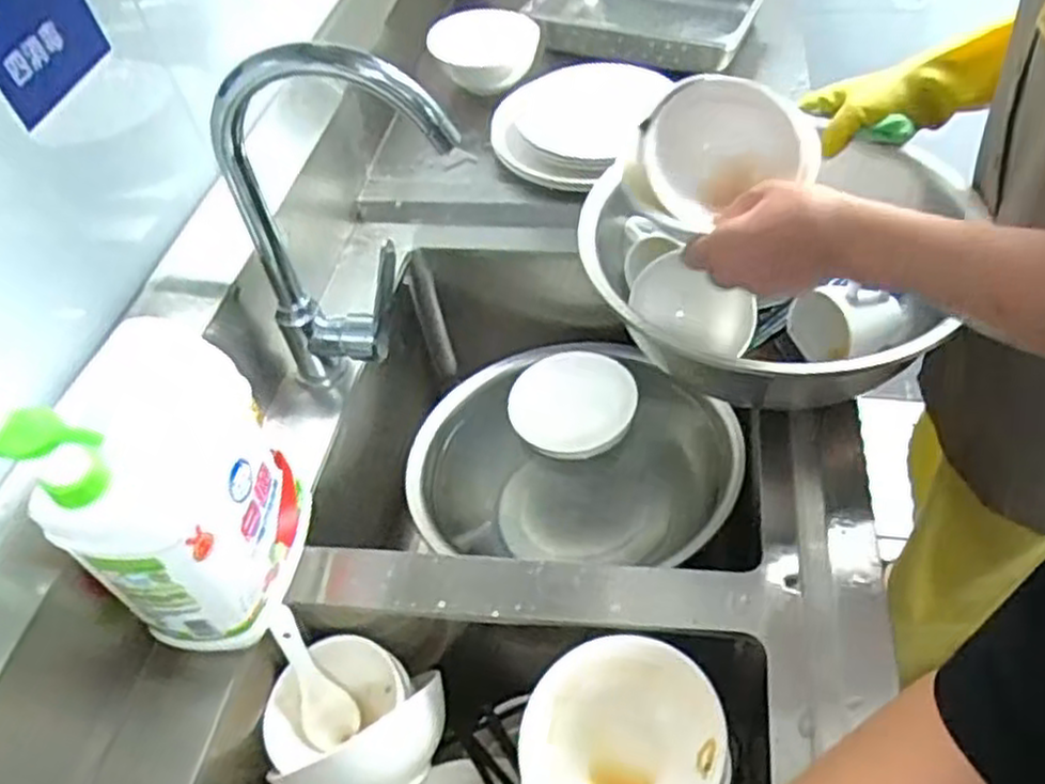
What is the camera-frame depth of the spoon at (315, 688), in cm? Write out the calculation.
Edges: (272, 612), (357, 733)
True size across the line of sight: about 12.2 cm
Size in the image = sqrt((357 - 272)^2 + (733 - 612)^2) = 148 px
Focal length: about 800 px
Depth = focal length * true size / size in the image = 800 * 12.2 / 148 = 65.9 cm
